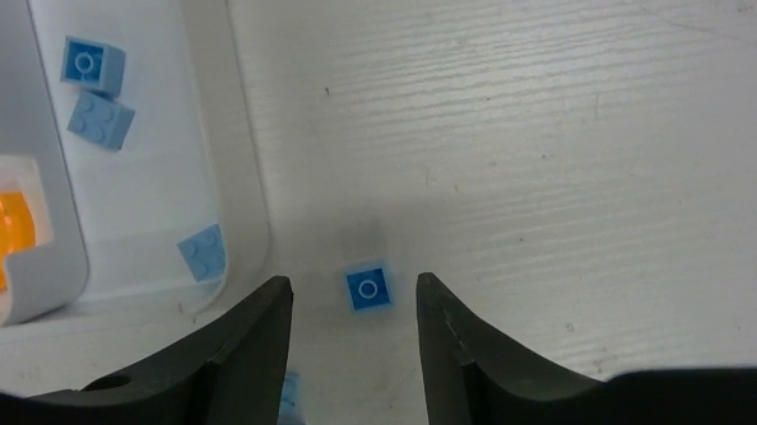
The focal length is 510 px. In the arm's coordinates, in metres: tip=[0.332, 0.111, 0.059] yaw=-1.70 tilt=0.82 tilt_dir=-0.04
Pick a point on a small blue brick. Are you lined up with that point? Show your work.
Small blue brick: at (293, 410)
Where the gripper would land, going straight down: (365, 267)
Offset right in the image ≈ -0.029 m
Offset up in the image ≈ -0.056 m
Image right, in the arm's axes = (cos(yaw), sin(yaw)) = (cos(-1.70), sin(-1.70)) = (-0.129, -0.992)
Image up, in the arm's axes = (-sin(yaw), cos(yaw)) = (0.992, -0.129)
Move = offset right × image right + offset up × image up = -0.029 × (-0.129, -0.992) + (-0.056) × (0.992, -0.129) = (-0.052, 0.036) m
Target = tip + move = (0.332, 0.111) + (-0.052, 0.036) = (0.280, 0.147) m
Length of the move = √((-0.052)² + 0.036²) = 0.063 m
Lined up (within 0.02 m)? 0.063 ≥ 0.02, so no
